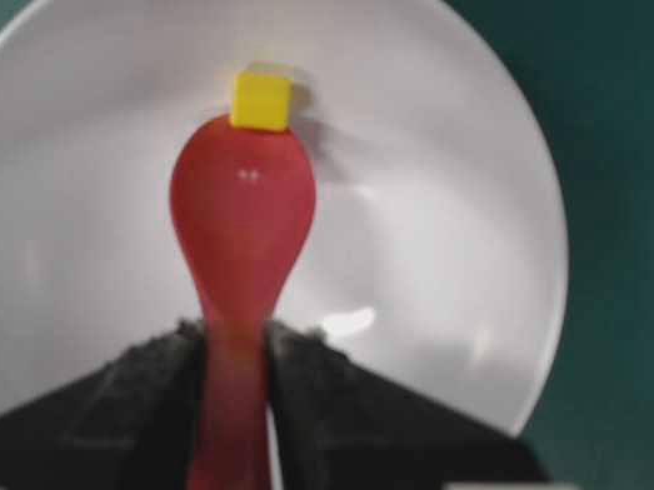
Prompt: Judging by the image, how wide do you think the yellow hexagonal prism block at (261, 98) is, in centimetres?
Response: About 1.3 cm.

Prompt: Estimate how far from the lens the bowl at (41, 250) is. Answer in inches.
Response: About 9.1 in.

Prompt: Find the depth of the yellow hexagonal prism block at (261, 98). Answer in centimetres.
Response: About 19.4 cm.

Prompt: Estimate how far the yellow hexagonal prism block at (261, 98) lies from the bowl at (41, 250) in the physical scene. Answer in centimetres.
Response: About 7.9 cm.

